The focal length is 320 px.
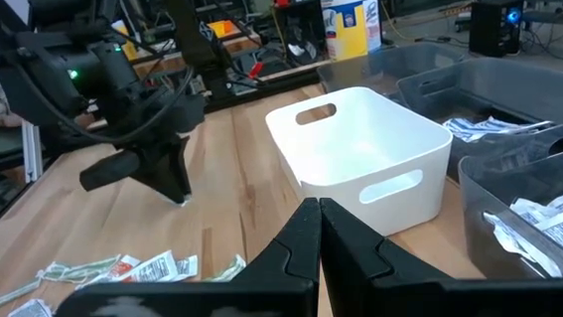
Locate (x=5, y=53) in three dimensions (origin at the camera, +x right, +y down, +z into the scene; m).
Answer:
(-0.225, -0.086, 0.269)

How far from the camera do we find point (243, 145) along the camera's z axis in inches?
21.01

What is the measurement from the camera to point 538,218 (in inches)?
8.08

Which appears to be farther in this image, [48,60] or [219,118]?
[219,118]

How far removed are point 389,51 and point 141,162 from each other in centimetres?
45.9

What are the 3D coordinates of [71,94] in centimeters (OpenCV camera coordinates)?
(-18.0, -5.5, 28.2)

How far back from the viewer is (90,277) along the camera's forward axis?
332 mm

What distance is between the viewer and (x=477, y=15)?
315.5 cm

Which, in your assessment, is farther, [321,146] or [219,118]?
[219,118]

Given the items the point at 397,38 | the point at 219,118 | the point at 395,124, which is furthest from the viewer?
the point at 397,38

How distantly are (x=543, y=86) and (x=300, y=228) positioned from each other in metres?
0.396

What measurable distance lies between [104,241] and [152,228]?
5.6 cm

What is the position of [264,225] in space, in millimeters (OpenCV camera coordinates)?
(-18, 71, 345)

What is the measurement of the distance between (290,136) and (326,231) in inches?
13.30

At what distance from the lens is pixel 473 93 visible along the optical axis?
1.417ft

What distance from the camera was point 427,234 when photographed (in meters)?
0.281

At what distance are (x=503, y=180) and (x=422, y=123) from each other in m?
0.085

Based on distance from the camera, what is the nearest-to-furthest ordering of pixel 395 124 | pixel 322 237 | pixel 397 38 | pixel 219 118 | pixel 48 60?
1. pixel 322 237
2. pixel 48 60
3. pixel 395 124
4. pixel 219 118
5. pixel 397 38

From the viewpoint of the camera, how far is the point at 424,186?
0.875ft

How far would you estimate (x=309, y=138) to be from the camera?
16.91 inches

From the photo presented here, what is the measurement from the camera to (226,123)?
2.102 ft

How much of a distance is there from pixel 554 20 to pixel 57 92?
4142 mm

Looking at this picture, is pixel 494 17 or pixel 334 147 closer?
pixel 334 147
